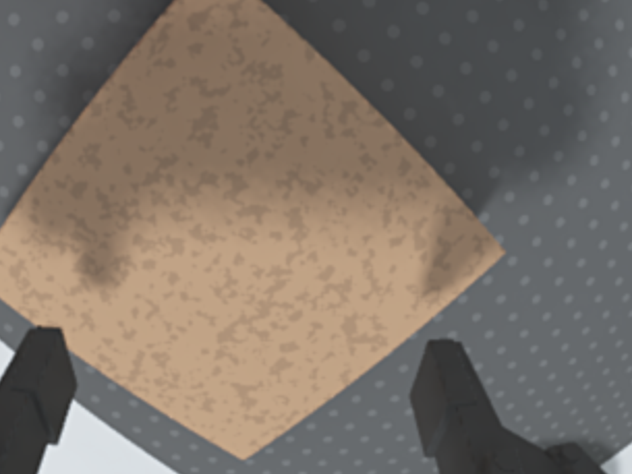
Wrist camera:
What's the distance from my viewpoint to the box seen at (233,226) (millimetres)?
133
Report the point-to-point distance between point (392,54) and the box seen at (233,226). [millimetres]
66
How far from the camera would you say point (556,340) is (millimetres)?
196
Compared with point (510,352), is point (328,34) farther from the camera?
nope
